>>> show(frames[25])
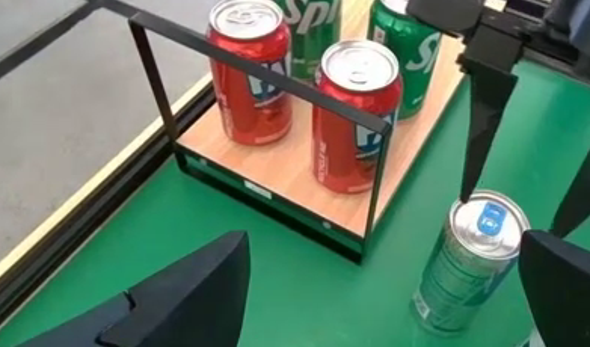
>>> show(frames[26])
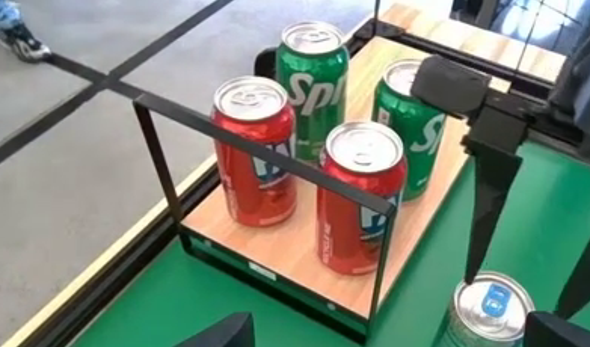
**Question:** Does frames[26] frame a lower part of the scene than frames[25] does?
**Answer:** No.

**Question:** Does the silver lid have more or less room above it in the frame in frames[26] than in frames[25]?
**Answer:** More.

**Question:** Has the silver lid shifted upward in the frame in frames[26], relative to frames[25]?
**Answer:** No.

